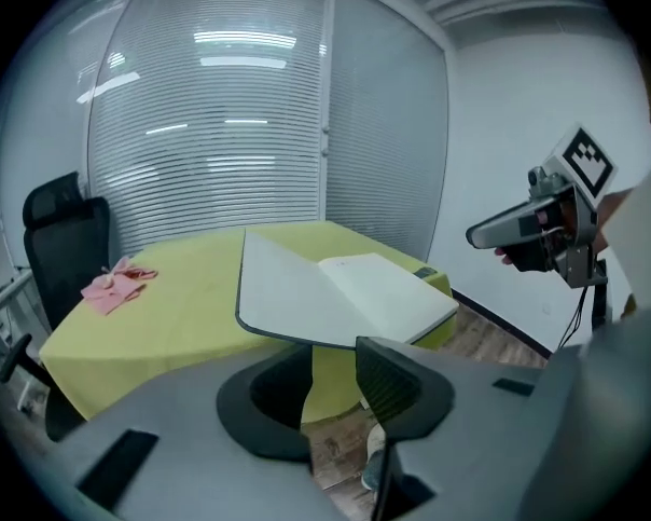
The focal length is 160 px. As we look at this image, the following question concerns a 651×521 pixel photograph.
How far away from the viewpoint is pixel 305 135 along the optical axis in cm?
59.6

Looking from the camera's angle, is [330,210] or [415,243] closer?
[330,210]

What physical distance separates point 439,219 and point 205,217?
1645mm

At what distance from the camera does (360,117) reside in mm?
651

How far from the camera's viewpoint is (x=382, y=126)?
0.711 metres

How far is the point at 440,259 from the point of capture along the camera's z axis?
52.43 inches

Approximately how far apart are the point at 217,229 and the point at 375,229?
33.06 inches

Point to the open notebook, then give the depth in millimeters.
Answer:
[342, 292], 213 millimeters

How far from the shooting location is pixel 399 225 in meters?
1.038

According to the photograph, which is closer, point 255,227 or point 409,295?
point 409,295

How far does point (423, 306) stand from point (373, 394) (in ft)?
0.454

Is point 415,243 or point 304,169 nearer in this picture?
point 304,169

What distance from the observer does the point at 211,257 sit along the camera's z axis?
0.355 meters

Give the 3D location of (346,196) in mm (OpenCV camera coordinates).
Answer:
(107, -329, 800)

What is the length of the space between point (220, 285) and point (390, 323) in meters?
0.264

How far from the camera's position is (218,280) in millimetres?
261

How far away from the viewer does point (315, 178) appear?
69.1 centimetres

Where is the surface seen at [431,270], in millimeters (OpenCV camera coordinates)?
(225, 21, 307)
